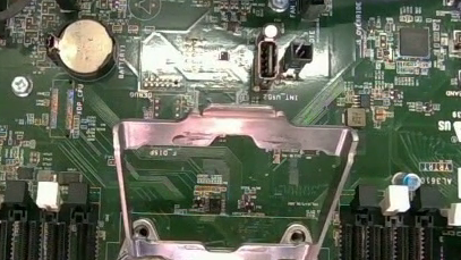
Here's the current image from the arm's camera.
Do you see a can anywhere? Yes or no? No
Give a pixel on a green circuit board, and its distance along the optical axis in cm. x=207, y=176, 16.4 centimetres
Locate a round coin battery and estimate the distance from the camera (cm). x=85, y=45, 16.2 centimetres
